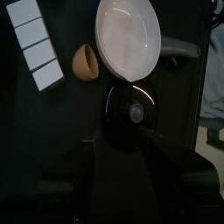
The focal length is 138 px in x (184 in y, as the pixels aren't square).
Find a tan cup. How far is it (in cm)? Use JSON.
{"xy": [83, 62], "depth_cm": 18.6}
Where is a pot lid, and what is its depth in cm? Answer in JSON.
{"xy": [132, 113], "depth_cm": 22.4}
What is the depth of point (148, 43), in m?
0.230
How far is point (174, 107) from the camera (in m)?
0.279
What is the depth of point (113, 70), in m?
0.199
